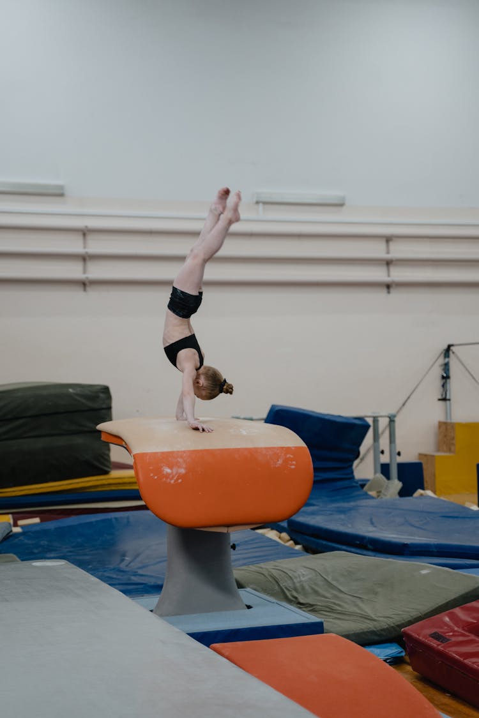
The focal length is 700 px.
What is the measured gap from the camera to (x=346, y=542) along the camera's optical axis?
13.5ft

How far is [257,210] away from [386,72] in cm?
218

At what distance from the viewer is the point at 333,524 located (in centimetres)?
432

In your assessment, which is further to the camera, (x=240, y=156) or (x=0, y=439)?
(x=240, y=156)

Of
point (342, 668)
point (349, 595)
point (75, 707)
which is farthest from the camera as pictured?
point (349, 595)

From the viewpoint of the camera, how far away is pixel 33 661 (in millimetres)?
965

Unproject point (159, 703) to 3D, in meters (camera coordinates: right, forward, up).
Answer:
(-0.09, 0.81, -0.40)

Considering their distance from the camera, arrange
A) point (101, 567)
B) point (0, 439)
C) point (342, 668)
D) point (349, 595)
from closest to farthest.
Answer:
1. point (342, 668)
2. point (349, 595)
3. point (101, 567)
4. point (0, 439)

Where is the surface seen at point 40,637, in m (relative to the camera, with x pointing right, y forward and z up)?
(-0.31, 1.09, -0.43)

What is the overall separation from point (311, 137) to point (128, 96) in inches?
77.1

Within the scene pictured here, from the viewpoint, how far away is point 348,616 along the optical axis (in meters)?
2.75

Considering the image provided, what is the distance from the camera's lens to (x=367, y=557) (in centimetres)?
355

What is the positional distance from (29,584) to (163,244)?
5754 mm

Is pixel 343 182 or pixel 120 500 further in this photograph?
pixel 343 182

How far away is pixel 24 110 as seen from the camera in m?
6.74

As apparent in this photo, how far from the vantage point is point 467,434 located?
7.18 m

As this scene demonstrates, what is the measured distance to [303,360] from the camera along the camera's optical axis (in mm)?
7352

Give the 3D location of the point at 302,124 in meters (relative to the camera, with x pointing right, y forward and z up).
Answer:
(0.67, 7.46, 2.49)

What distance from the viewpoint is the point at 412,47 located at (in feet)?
25.5

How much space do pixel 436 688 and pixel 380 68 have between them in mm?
6908

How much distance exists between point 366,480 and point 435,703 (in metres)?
4.77

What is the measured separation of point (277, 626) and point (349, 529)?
191 cm

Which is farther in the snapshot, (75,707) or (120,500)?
(120,500)
